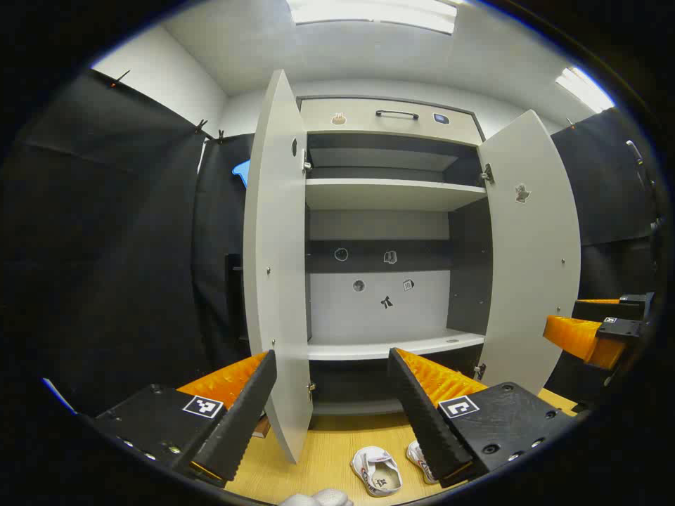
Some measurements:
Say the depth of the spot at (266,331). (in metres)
0.218 m.
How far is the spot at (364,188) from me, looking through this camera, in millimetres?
496 mm.
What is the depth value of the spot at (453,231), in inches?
25.8 in.
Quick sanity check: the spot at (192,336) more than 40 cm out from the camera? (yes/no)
Yes.
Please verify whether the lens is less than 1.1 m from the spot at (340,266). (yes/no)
Yes.
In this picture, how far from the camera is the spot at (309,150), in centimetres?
53.3 cm.
